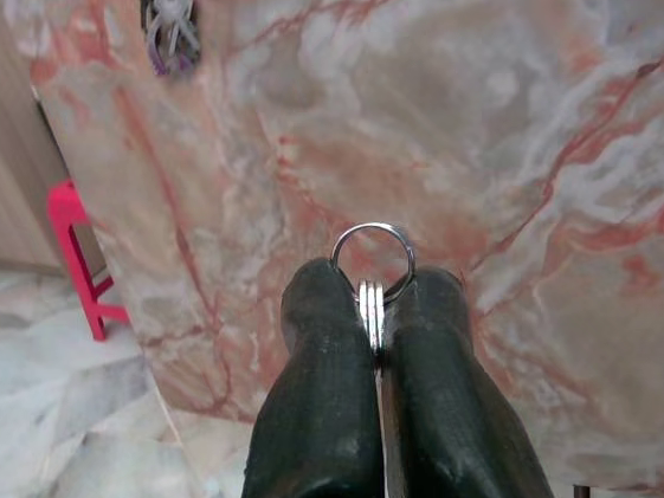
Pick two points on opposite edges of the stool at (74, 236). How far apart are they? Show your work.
Physical span ≈ 33.9 cm
Edge pixels: (54, 188), (107, 317)
Span in the image = √((107 - 54)² + (317 - 188)²) = 139 px
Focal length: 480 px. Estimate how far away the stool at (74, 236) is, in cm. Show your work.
Distance from the camera = focal length · physical span / span in the image = 480 · 33.9 / 139 = 117.1 cm
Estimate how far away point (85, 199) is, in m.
0.584
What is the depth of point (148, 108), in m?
0.489
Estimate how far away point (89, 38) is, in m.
0.465
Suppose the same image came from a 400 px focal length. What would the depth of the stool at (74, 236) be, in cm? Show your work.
Distance from the camera = focal length · physical span / span in the image = 400 · 33.9 / 139 = 97.6 cm
